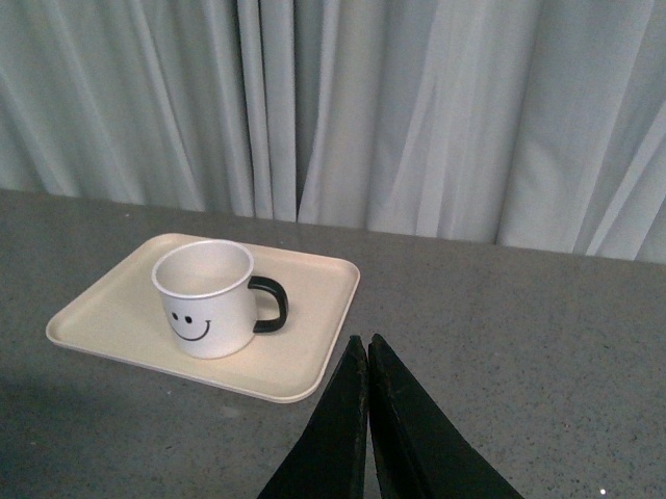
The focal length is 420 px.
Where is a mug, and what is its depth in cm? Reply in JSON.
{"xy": [204, 281], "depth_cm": 44.3}
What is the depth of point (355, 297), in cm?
49.6
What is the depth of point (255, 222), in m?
0.664
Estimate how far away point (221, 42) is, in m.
0.519
